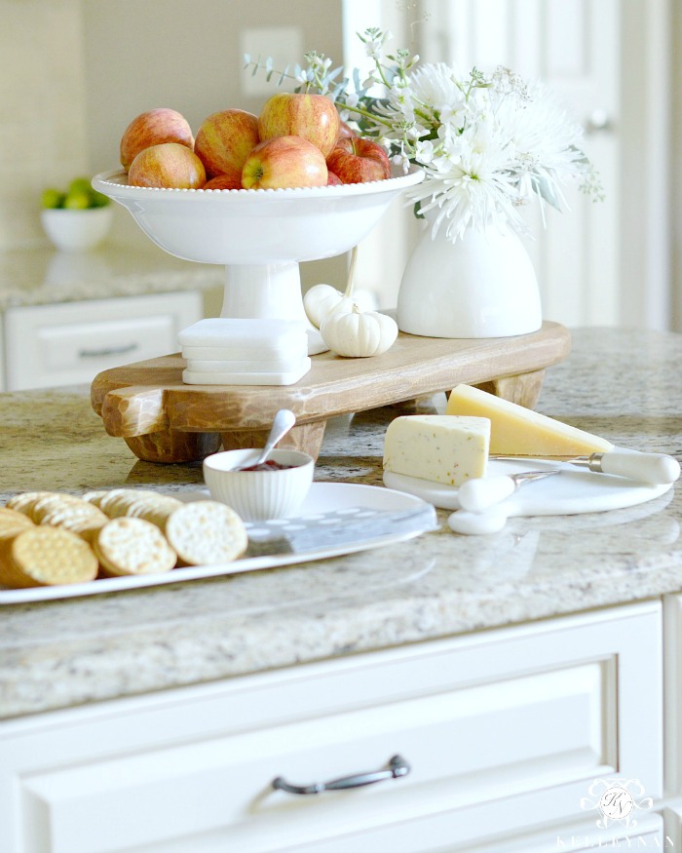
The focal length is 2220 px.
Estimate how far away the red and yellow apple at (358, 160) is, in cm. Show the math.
Edges: (326, 161), (389, 161)
Physical size ~ 5.8 cm
Size in pixels = 389 - 326 = 63 px
Depth = focal length * physical size / size in pixels = 2220 * 5.8 / 63 = 204.4 cm
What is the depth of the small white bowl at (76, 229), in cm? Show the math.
Edges: (41, 222), (112, 219)
Physical size ~ 14.2 cm
Size in pixels = sqrt((112 - 41)**2 + (222 - 219)**2) = 71 px
Depth = focal length * physical size / size in pixels = 2220 * 14.2 / 71 = 444.0 cm
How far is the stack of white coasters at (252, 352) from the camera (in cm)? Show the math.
Edges: (181, 352), (308, 352)
Physical size ~ 11.1 cm
Size in pixels = 308 - 181 = 127 px
Depth = focal length * physical size / size in pixels = 2220 * 11.1 / 127 = 194.0 cm
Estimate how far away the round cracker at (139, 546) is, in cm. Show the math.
Edges: (93, 550), (173, 550)
Physical size ~ 6.2 cm
Size in pixels = 173 - 93 = 80 px
Depth = focal length * physical size / size in pixels = 2220 * 6.2 / 80 = 172.1 cm
